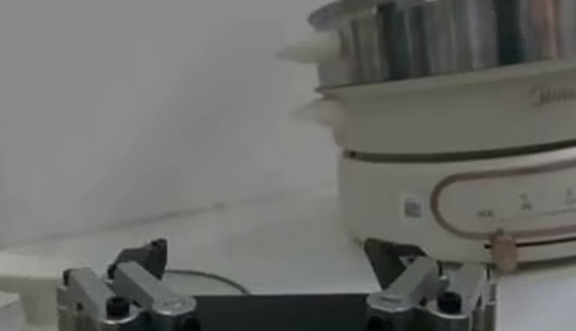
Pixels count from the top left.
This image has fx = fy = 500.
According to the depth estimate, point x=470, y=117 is 0.374 meters from the camera.
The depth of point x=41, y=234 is 0.716 meters.
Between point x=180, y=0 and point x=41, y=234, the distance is 0.399 meters.
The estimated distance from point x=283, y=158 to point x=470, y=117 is 0.408 meters.
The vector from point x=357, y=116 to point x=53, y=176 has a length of 0.486 meters.
